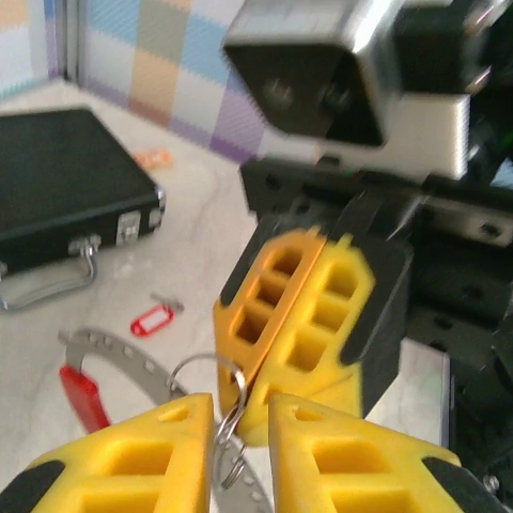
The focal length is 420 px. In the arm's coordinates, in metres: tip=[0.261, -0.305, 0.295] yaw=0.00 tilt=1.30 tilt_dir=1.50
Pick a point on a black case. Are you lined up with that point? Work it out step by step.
Black case: pixel (4, 189)
Where the gripper would land if lowered straight down: below the image
Offset right in the image ≈ -0.188 m
Offset up in the image ≈ 0.307 m
Image right, in the arm's axes = (cos(yaw), sin(yaw)) = (cos(0.00), sin(0.00)) = (1.000, 0.000)
Image up, in the arm's axes = (-sin(yaw), cos(yaw)) = (0.000, 1.000)
Move = offset right × image right + offset up × image up = -0.188 × (1.000, 0.000) + 0.307 × (0.000, 1.000) = (-0.188, 0.307) m
Target = tip + move = (0.261, -0.305) + (-0.188, 0.307) = (0.073, 0.002) m
Distance to move = √((-0.188)² + 0.307²) = 0.360 m
Lined up (within 0.02 m)? 0.360 ≥ 0.02, so no
